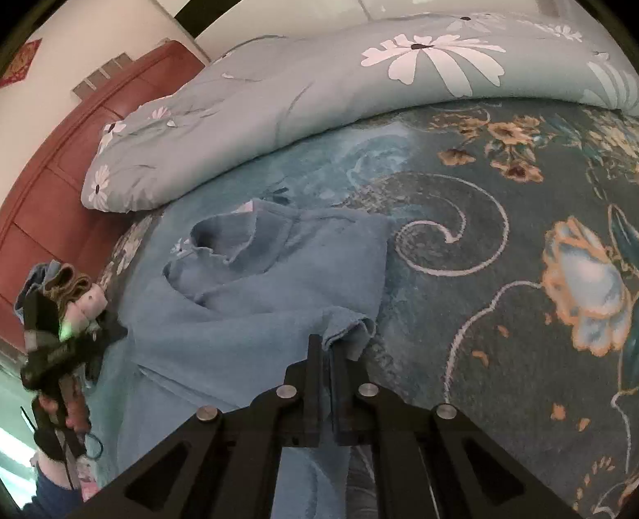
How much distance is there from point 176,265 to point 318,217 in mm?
205

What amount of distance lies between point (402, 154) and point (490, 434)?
0.23 m

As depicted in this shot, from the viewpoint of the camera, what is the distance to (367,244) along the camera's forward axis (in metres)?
0.16

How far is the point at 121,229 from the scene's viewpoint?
0.81m

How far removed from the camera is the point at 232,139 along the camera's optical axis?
0.36 m

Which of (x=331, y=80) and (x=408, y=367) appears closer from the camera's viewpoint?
(x=408, y=367)

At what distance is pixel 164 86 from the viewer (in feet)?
3.08

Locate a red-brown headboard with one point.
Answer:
(75,158)

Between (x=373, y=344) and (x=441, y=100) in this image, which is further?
(x=441, y=100)

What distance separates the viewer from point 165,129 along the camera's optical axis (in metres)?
0.63

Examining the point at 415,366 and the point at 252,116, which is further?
the point at 252,116

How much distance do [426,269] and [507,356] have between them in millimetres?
73

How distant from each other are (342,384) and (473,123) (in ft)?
0.85

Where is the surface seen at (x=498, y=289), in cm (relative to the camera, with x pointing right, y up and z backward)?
(10.1, -1.6, -11.6)

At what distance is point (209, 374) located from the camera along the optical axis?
0.16m

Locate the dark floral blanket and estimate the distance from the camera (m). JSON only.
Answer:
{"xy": [527, 240], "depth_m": 0.118}

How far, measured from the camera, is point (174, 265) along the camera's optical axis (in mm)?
286

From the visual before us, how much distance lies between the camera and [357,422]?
66 millimetres

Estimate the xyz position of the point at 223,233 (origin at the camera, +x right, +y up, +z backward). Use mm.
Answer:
(-99, 28, -246)
